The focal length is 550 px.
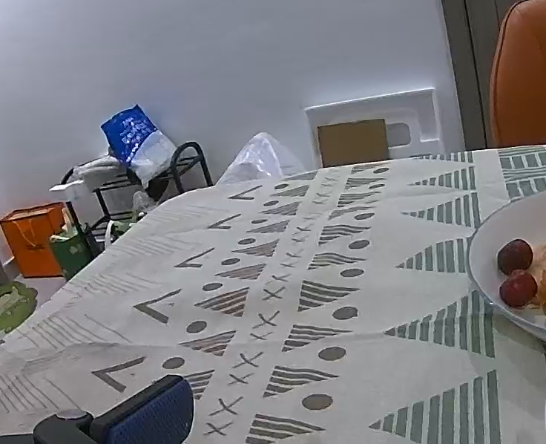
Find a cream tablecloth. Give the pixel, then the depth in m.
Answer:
[320, 279], 0.440 m

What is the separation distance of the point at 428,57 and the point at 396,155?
1.161 ft

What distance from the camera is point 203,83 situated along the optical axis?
2.022 m

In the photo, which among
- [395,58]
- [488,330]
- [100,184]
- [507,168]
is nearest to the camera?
[488,330]

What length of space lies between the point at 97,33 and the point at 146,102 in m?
0.361

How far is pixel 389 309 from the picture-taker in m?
0.382

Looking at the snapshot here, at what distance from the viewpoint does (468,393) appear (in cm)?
28.5

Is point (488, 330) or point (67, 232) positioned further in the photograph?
point (67, 232)

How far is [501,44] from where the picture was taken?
2.425ft

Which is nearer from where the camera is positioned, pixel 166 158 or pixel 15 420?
pixel 15 420

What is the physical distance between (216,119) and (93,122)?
601 mm

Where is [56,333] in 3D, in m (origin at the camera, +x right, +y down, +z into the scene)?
(-0.211, 0.102, 0.495)

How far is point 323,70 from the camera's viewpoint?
1.842 meters

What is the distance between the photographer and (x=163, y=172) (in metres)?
2.079

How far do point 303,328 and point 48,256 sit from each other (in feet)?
7.912

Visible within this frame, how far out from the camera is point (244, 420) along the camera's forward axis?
324 millimetres

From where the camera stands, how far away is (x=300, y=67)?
1.865m

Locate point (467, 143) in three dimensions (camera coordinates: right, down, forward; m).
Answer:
(0.646, -0.269, 1.768)
